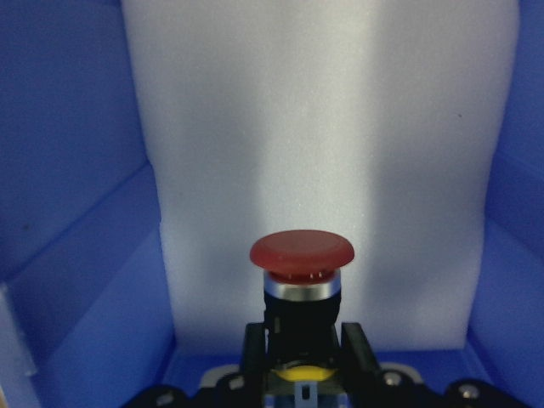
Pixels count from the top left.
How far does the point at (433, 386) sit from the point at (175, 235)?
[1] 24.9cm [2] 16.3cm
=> [2]
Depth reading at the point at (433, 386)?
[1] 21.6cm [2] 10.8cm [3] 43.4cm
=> [1]
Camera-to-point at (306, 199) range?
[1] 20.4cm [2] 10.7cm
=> [1]
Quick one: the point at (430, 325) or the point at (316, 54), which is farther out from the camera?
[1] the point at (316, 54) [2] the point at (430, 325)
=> [2]
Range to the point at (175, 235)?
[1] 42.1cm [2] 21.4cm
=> [2]
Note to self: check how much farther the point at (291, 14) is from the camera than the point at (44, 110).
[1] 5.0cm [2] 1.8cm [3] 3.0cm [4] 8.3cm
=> [1]
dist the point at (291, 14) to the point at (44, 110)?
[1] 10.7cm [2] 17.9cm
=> [1]
